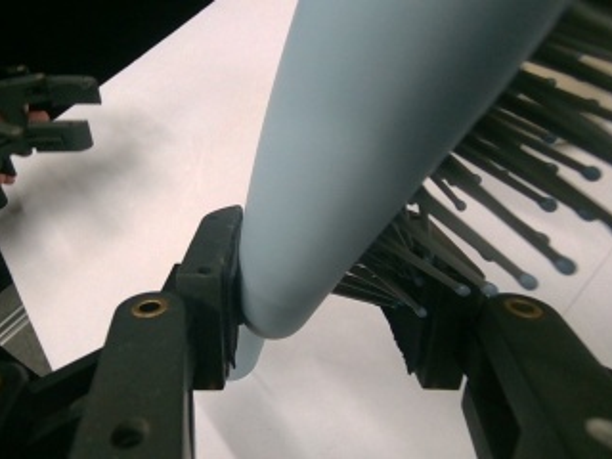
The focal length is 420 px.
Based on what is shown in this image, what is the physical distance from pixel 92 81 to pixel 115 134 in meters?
0.08

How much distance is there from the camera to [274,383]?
220mm

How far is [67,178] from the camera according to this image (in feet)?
1.28

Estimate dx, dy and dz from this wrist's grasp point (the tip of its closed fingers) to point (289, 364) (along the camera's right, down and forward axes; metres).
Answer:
(-0.010, 0.066, 0.111)

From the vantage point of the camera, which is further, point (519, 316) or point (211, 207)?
point (211, 207)

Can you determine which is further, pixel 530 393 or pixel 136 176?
pixel 136 176

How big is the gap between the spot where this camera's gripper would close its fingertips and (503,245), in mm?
158

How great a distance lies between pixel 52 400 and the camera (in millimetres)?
61

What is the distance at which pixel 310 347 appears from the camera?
22.6 centimetres

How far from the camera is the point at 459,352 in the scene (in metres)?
0.08

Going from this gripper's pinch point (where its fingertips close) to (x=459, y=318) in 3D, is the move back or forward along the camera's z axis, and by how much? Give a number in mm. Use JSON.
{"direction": "back", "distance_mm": 34}

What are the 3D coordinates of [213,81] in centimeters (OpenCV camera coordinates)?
(-9.5, -15.2, 42.0)

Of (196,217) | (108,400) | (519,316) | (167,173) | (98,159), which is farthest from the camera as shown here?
(98,159)

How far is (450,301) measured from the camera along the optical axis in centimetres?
7.8

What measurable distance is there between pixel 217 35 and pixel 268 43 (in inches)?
3.33

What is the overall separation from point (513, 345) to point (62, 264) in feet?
1.12

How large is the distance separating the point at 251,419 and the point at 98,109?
0.40 metres

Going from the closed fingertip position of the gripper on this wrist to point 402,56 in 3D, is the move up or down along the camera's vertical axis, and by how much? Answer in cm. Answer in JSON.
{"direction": "up", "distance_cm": 2.5}

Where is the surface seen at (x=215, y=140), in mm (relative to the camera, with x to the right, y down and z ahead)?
(-80, -78, 360)

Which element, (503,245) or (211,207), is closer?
(503,245)

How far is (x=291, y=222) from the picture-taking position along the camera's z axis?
0.215ft

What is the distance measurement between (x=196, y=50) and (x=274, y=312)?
1.522 feet

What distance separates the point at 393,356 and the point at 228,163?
20.2 centimetres

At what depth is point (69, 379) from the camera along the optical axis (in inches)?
2.47

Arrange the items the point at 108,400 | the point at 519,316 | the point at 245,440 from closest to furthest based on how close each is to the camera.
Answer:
the point at 108,400, the point at 519,316, the point at 245,440

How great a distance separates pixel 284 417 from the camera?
0.21 meters

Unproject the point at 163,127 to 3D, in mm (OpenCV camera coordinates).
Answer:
(-139, -100, 397)
